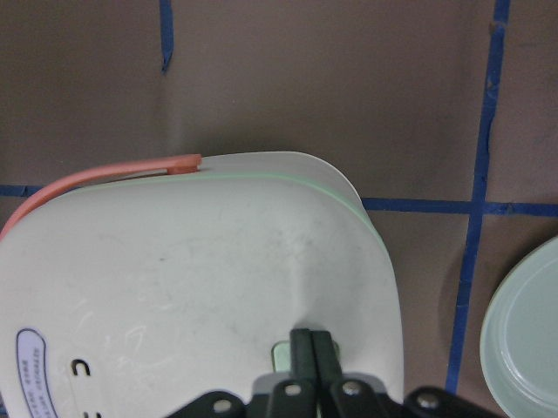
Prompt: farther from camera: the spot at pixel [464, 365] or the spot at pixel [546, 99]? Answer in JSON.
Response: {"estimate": "spot at pixel [464, 365]"}

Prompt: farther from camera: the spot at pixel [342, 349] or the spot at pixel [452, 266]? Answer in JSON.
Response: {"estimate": "spot at pixel [452, 266]"}

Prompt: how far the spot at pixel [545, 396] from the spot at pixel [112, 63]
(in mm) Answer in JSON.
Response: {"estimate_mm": 450}

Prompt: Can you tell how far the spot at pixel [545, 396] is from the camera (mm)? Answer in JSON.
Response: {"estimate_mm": 337}

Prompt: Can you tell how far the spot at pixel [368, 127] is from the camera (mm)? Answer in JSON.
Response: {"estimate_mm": 309}

